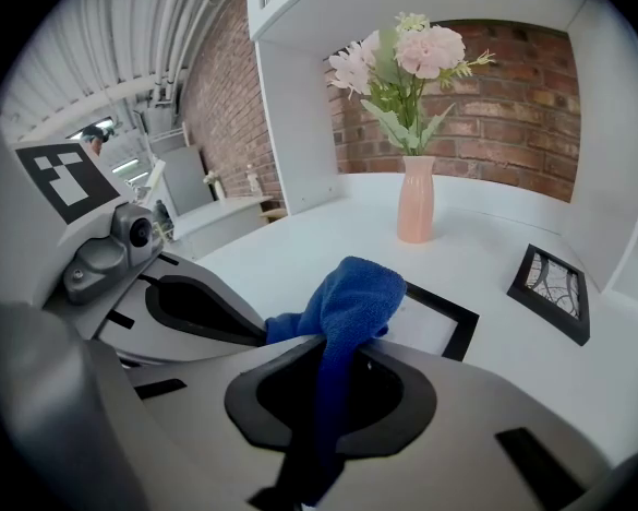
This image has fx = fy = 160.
the surface at (266, 259) depth from viewpoint (inches): 10.9
larger camera distance the surface at (392, 123) or the surface at (220, 178): surface at (220, 178)
sensor-to-surface at (373, 123) distance (inches): 16.9
the surface at (266, 259)–the surface at (388, 304) distance (inches): 8.8
the surface at (388, 304) depth from viewpoint (inches): 3.9
front-most of the surface at (199, 167), the surface at (445, 217): surface at (445, 217)
point-to-point distance the surface at (199, 167)–the surface at (392, 123) (inches): 94.2
